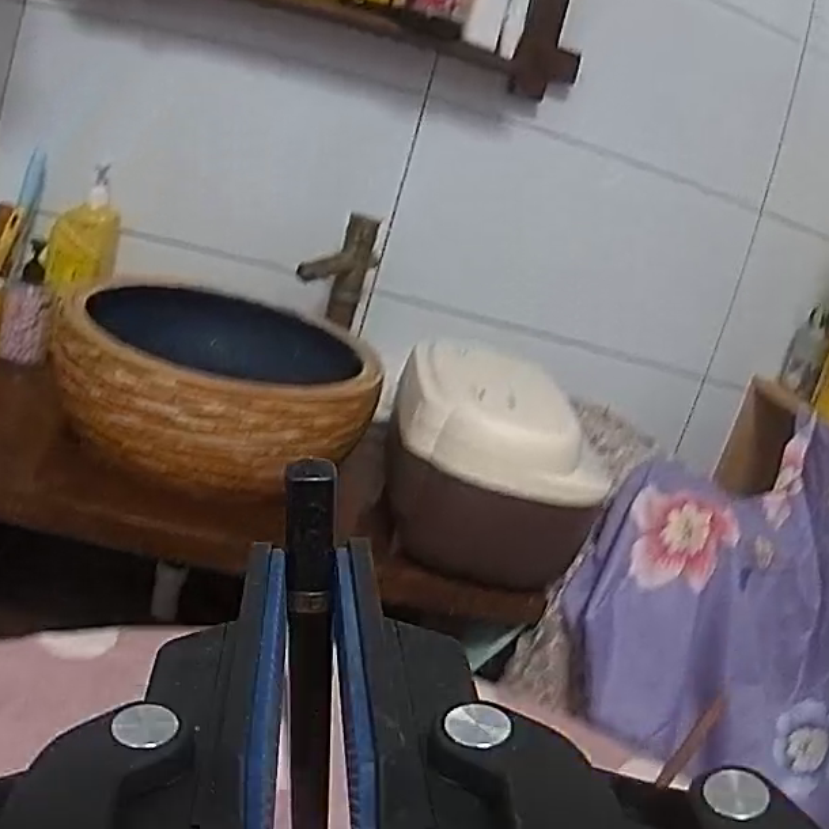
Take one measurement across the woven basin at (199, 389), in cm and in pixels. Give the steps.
True size ≈ 34.8 cm
Opposite edges: (52, 352), (365, 430)
Size in the image = √((365 - 52)² + (430 - 352)²) = 323 px
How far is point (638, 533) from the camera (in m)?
0.885
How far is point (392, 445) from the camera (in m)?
0.877
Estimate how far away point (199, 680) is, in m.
0.090
